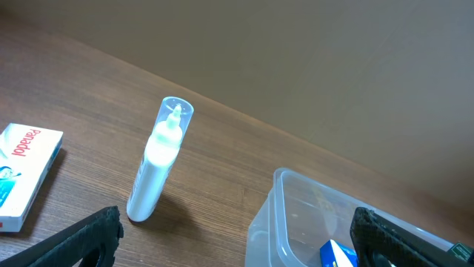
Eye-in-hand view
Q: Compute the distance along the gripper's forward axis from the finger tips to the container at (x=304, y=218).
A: approx. 162 mm
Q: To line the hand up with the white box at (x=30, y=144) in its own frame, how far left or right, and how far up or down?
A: 215 mm to the left, then 46 mm down
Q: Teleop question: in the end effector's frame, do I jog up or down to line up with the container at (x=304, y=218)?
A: down
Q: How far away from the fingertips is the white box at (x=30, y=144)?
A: approx. 264 mm
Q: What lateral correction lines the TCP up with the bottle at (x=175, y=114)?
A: 57 mm to the left
